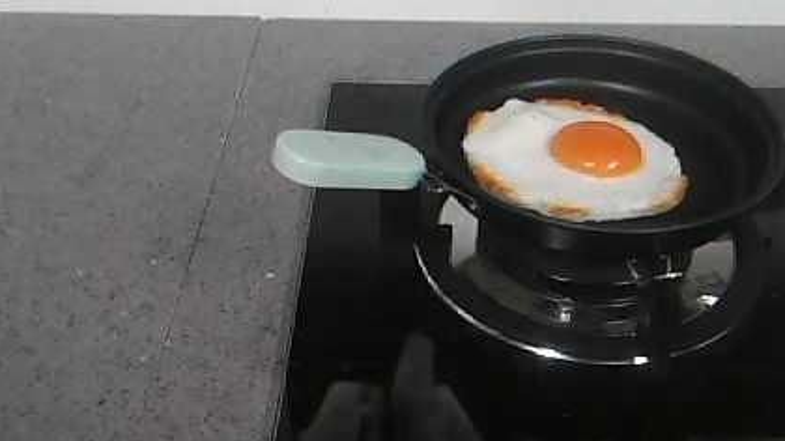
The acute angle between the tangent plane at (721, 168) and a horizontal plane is 23°.
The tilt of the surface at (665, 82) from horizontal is 64°.
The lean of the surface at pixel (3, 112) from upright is 90°.
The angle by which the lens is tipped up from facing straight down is 51°.
